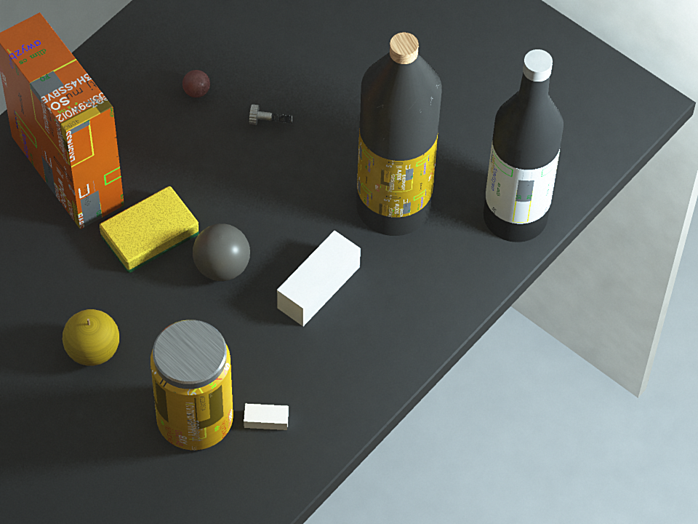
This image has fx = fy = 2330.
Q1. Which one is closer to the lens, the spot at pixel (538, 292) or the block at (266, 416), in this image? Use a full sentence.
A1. Checking the spot at pixel (538, 292) against the block at (266, 416), the one with less depth is the block at (266, 416).

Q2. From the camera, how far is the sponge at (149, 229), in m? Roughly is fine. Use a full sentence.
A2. The estimated depth of the sponge at (149, 229) from the camera is 2.7 meters.

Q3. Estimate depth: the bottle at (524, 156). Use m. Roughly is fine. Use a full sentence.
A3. The distance from the camera to the bottle at (524, 156) is 2.6 meters.

